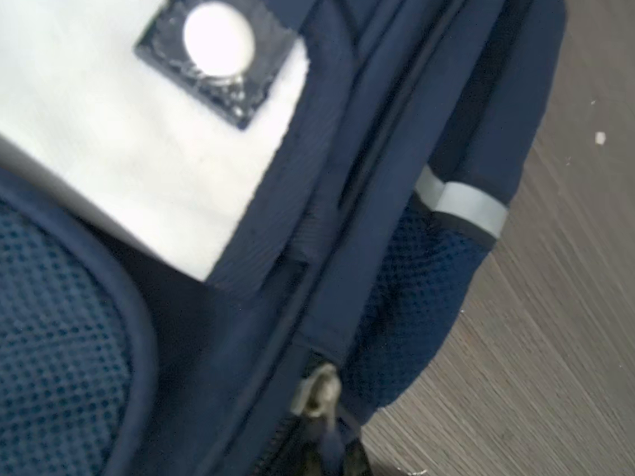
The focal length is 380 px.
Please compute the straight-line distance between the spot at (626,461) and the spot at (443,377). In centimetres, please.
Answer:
16.1
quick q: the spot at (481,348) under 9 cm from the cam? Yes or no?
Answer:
No
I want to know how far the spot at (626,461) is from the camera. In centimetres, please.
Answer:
24.3
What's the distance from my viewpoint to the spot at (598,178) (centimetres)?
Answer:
21.7
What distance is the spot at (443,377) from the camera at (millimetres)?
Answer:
206
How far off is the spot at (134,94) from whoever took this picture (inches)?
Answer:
3.1
